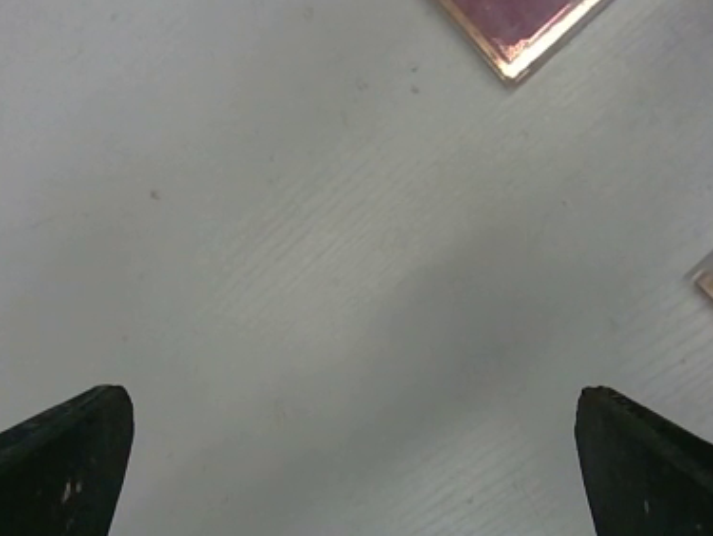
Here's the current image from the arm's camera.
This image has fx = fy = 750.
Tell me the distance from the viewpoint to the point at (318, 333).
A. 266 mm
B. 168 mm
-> A. 266 mm
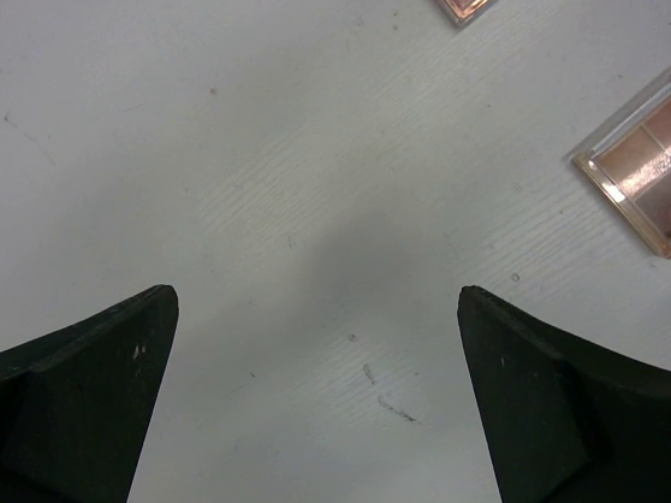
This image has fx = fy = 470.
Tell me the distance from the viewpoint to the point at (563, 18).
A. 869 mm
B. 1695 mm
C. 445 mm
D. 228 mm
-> D. 228 mm
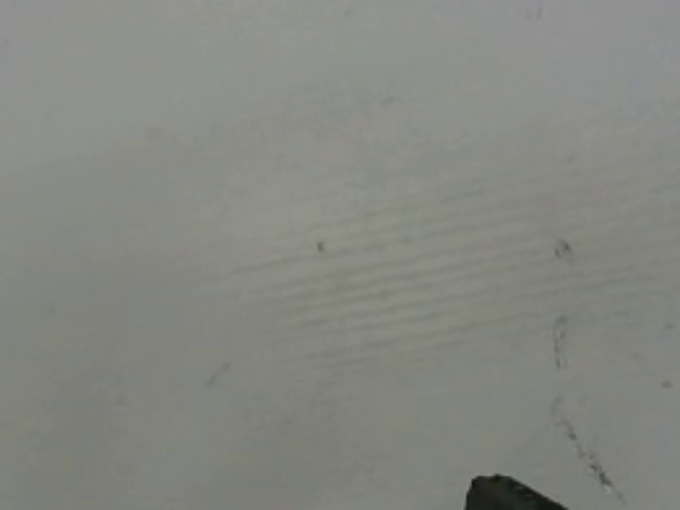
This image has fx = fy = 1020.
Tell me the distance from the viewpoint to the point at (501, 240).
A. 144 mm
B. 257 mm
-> B. 257 mm
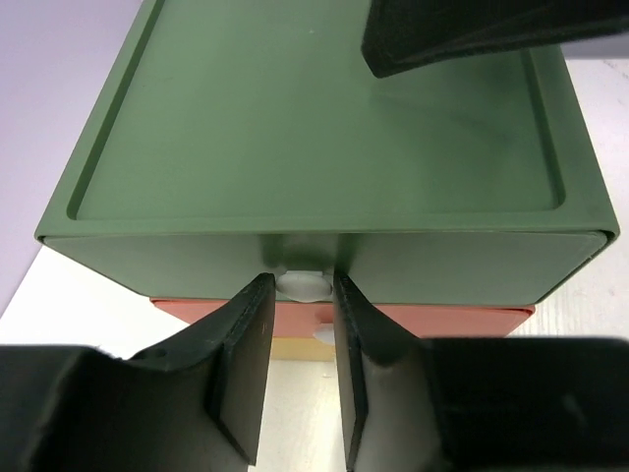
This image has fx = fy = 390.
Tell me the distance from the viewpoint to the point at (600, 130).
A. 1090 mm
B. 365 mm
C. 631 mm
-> B. 365 mm
